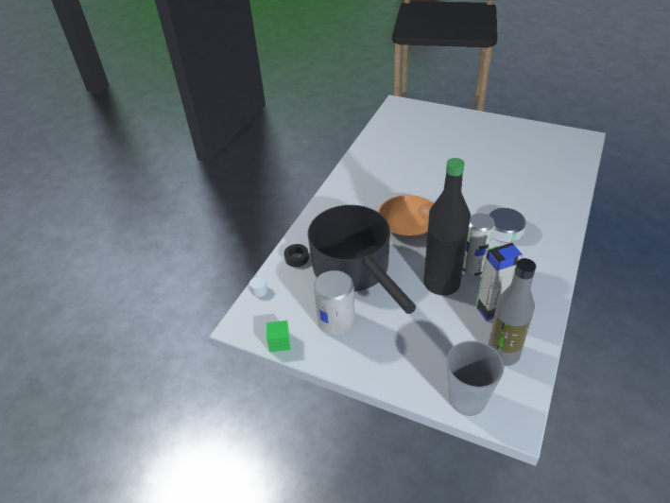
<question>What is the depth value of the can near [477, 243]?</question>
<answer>43.8 in.</answer>
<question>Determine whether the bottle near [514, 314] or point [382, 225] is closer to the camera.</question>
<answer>The bottle near [514, 314].</answer>
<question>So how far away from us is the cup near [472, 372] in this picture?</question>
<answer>38.4 in.</answer>
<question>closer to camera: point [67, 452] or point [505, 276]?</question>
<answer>Point [505, 276].</answer>
